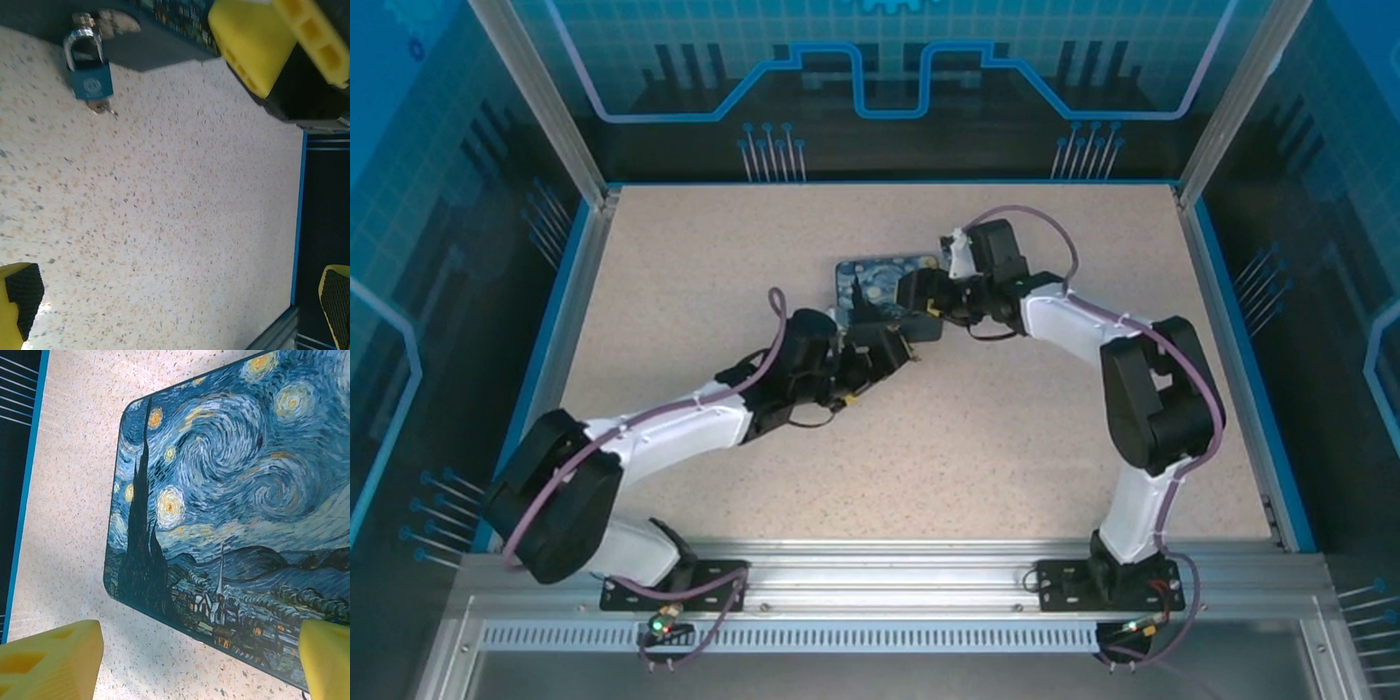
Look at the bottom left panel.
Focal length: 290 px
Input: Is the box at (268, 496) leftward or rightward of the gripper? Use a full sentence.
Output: To center on the box at (268, 496), the arm must translate right.
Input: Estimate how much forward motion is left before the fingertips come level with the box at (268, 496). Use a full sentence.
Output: The approach-axis offset between the TCP and the box at (268, 496) is 37 mm.
